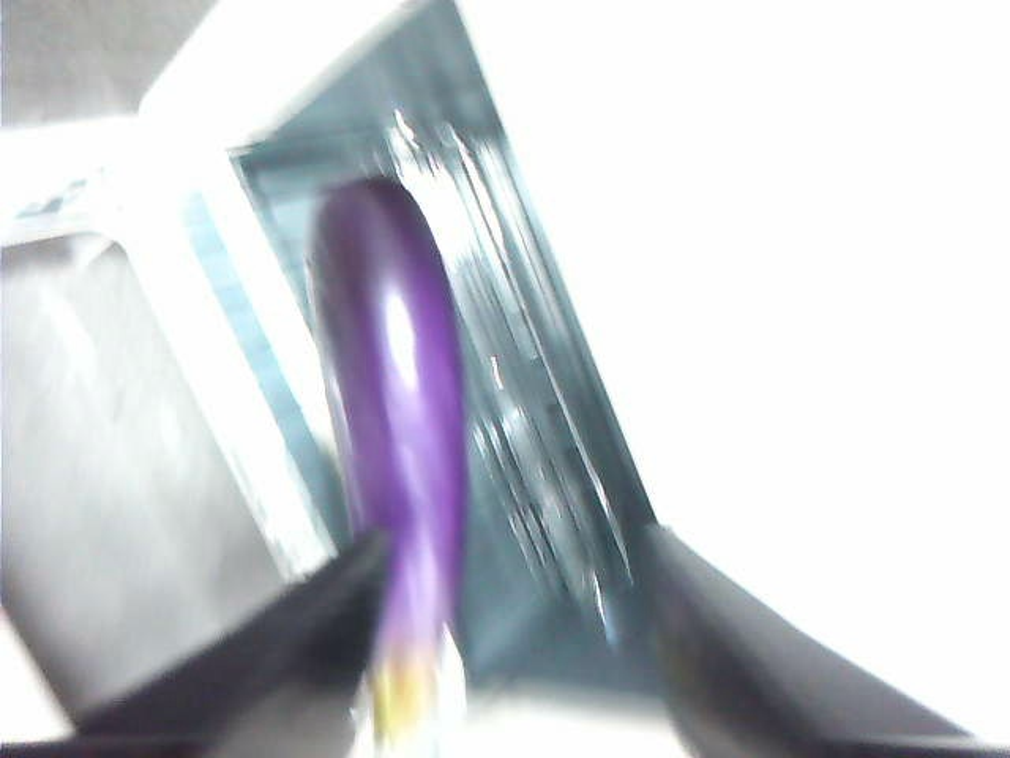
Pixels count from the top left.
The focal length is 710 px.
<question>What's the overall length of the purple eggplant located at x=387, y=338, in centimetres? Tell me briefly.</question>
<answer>around 11.9 centimetres</answer>
